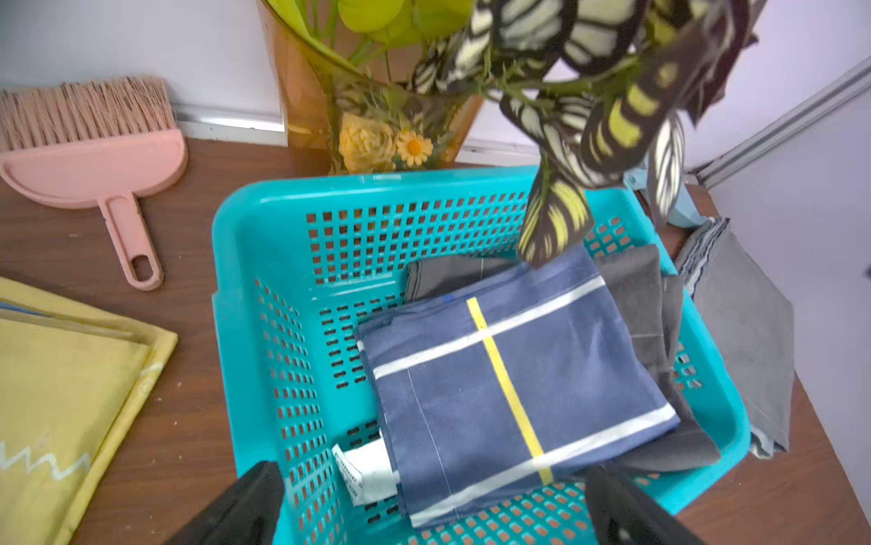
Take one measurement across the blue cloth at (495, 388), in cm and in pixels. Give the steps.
Real span ≈ 21.2 cm
Edges: (381, 431), (629, 339)
Apparent span = √((629 − 381)² + (431 − 339)²) = 265 px
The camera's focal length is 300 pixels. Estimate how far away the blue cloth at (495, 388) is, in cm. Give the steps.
Distance from the camera = focal length × real span ÷ apparent span = 300 × 21.2 ÷ 265 = 24.0 cm
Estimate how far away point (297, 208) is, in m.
0.196
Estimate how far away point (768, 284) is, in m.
0.497
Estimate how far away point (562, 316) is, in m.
0.270
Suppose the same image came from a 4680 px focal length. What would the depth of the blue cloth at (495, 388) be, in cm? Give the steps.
Distance from the camera = focal length × real span ÷ apparent span = 4680 × 21.2 ÷ 265 = 374.4 cm
